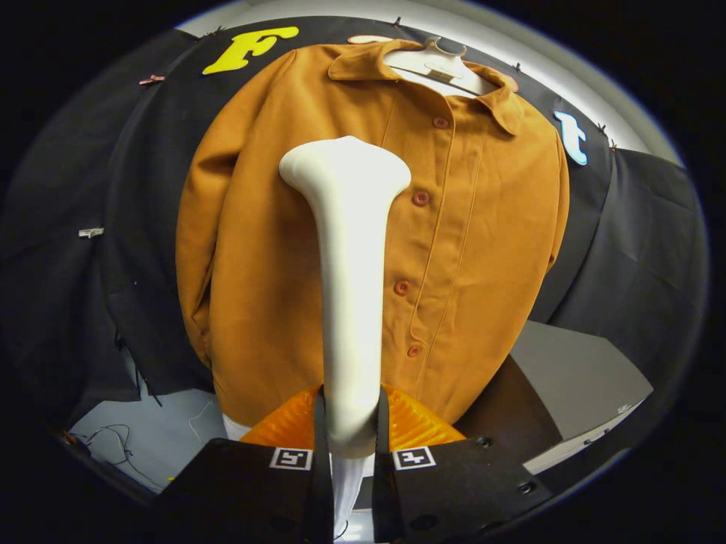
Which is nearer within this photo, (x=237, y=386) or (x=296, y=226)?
(x=296, y=226)

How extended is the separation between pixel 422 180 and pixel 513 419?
1.033 ft

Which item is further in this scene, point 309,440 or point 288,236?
point 288,236

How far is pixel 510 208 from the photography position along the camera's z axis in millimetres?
227

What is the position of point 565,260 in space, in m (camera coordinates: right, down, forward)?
(0.781, -0.063, 0.717)

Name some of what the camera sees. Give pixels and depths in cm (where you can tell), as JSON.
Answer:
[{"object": "hanging shirt", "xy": [288, 264], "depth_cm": 22.7}, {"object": "garment steamer", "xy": [349, 302], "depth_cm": 12.1}, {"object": "hanger", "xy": [441, 66]}, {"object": "jacket", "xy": [470, 248], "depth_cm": 23.6}]

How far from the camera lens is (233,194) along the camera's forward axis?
200mm

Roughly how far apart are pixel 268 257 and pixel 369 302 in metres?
0.138

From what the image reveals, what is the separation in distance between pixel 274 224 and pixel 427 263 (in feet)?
0.499

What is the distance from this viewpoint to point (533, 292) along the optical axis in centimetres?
24.5

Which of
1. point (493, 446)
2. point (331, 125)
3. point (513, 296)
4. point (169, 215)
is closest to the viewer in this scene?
point (493, 446)

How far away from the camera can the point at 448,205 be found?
22.3 centimetres

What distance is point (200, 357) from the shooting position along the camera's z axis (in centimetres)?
31.5

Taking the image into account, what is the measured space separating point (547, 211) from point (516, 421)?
282mm

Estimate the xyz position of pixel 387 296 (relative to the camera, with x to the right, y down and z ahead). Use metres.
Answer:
(0.025, 0.028, 0.246)

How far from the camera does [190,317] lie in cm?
25.7

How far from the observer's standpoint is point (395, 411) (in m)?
0.102

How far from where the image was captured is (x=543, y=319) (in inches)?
32.09
